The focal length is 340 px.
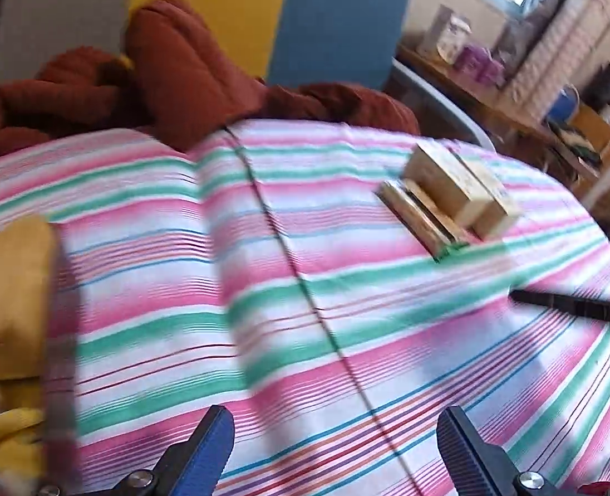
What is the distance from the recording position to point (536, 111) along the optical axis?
128.0 cm

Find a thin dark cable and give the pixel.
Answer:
(313, 305)

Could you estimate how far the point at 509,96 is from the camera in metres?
1.29

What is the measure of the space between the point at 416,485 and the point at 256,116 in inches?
17.76

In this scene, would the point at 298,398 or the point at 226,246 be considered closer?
the point at 298,398

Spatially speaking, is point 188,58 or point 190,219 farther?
point 188,58

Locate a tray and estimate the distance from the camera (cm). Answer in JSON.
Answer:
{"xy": [59, 351], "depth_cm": 16.7}

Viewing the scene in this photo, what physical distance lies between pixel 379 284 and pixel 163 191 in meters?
0.20

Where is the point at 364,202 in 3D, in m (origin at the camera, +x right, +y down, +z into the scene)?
(0.059, -0.047, 0.340)

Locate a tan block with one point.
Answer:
(3,295)

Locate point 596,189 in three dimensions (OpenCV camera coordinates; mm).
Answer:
(1825, -493, 1592)

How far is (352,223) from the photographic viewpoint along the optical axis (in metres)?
0.31

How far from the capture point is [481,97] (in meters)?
0.92

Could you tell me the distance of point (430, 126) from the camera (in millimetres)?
836

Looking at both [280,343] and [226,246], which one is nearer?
[280,343]

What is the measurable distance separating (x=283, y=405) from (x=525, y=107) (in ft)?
5.61

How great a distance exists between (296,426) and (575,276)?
0.47 meters

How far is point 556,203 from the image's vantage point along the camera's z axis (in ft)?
1.87

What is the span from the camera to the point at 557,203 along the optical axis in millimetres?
574

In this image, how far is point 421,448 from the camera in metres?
0.18
